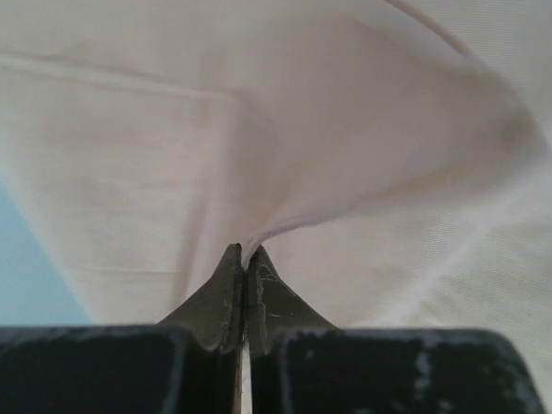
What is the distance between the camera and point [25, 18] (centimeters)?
Somewhere near 16.0 centimeters.
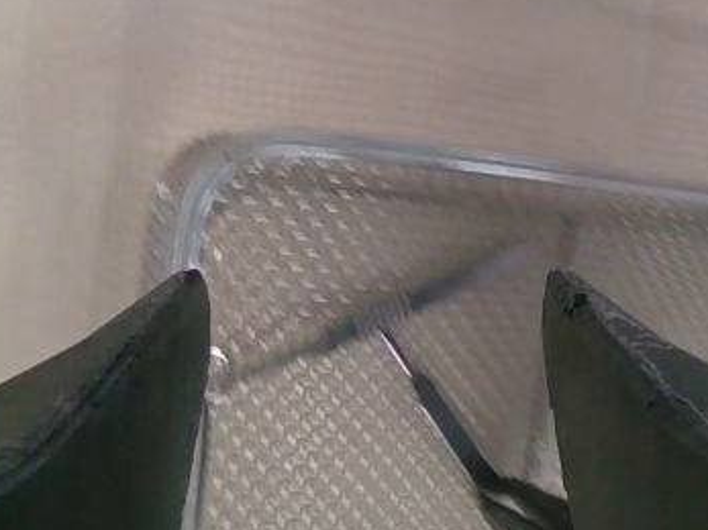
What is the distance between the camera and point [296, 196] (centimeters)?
Somewhere near 30.0 centimeters.
